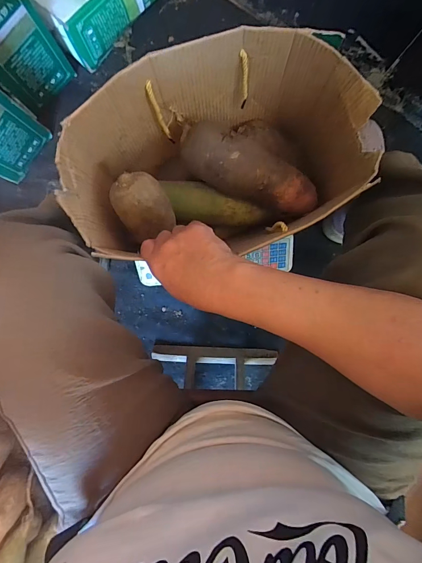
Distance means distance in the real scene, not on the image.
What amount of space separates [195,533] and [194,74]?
460 mm

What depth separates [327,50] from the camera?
349mm

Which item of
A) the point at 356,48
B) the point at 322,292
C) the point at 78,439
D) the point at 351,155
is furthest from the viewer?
the point at 356,48

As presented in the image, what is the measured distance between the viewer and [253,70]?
41.1 centimetres

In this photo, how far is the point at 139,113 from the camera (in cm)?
43.0

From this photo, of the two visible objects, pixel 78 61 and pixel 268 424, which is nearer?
pixel 268 424

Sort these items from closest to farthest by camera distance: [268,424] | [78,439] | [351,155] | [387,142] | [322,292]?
1. [322,292]
2. [78,439]
3. [268,424]
4. [351,155]
5. [387,142]

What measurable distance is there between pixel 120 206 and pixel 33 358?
21.3 cm

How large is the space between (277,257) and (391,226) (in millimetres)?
362

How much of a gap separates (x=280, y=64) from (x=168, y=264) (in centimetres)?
29.0

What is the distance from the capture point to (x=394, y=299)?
0.254 metres

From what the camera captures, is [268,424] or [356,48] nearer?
[268,424]

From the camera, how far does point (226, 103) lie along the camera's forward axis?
0.475 m

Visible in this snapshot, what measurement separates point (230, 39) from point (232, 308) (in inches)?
11.82

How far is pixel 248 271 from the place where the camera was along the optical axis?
0.296m

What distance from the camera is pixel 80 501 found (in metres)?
0.331

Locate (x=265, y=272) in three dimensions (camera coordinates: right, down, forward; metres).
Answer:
(0.050, -0.008, 0.294)

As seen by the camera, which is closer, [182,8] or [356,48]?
[356,48]

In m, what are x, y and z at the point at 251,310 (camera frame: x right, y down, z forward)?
(0.035, 0.025, 0.285)

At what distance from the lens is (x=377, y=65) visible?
1.884 ft

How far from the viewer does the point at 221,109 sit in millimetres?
483

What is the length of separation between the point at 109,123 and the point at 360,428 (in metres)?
0.452

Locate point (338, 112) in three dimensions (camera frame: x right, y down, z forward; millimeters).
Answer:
(159, -209, 401)
